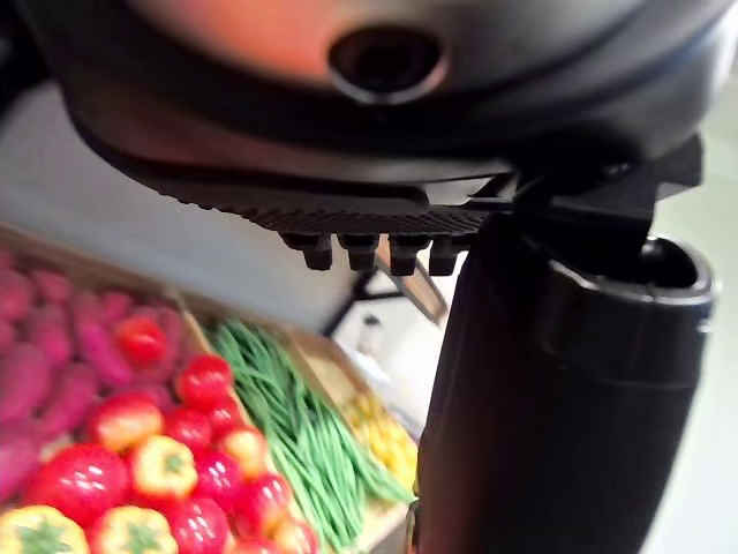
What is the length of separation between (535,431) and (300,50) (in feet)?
0.205

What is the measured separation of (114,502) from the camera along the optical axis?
1.017 ft

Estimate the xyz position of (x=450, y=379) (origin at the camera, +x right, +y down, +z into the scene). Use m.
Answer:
(0.014, 0.017, 0.073)

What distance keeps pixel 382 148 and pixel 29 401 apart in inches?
17.98

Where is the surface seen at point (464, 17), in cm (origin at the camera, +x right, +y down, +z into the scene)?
(0.9, -3.1, 3.9)

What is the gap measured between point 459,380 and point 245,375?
63.7cm

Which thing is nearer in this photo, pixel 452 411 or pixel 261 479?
pixel 452 411

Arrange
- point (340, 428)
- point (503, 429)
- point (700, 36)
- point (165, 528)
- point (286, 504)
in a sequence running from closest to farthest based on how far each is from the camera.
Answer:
point (700, 36), point (503, 429), point (165, 528), point (286, 504), point (340, 428)

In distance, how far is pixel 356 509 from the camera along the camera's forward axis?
628 millimetres

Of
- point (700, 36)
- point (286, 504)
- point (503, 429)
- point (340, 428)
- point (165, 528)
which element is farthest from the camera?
point (340, 428)

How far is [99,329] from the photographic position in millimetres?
432

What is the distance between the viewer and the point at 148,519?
311mm

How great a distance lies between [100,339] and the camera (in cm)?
42.9

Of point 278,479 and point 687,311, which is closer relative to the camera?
point 687,311

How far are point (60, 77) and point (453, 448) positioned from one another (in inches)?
3.39

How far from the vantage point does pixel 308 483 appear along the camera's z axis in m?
0.576

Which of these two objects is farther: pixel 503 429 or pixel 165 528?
pixel 165 528

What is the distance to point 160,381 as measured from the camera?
1.563 ft

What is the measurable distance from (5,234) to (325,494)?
603 mm

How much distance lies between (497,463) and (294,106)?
0.215 ft

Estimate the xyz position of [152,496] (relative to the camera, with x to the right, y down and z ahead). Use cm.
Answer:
(-23.0, 19.9, 34.2)

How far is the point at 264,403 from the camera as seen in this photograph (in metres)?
0.613

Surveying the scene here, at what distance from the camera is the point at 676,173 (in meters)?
0.060
